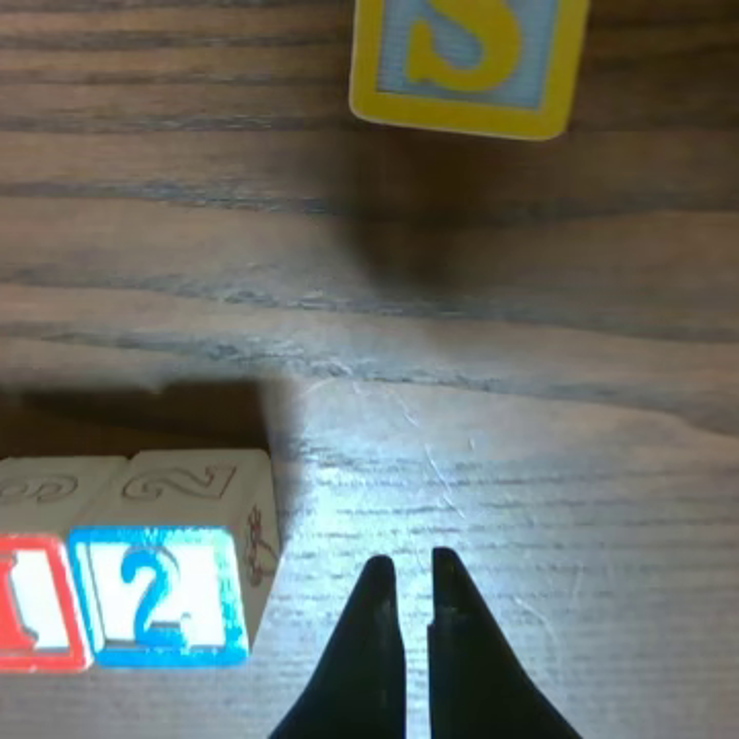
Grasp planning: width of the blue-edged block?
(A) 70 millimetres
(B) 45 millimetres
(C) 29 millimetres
C
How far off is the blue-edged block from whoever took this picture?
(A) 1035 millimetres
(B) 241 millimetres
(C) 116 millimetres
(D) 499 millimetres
C
